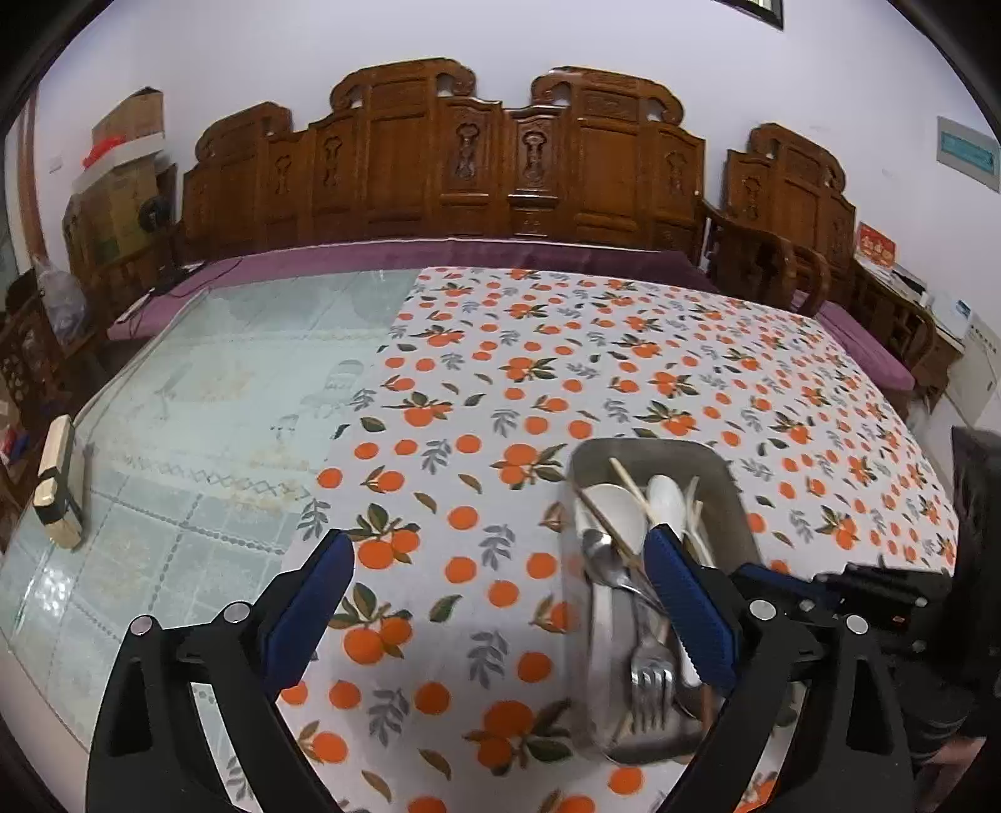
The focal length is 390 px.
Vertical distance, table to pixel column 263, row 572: 0in.
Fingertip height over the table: 5in.
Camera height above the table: 10in.
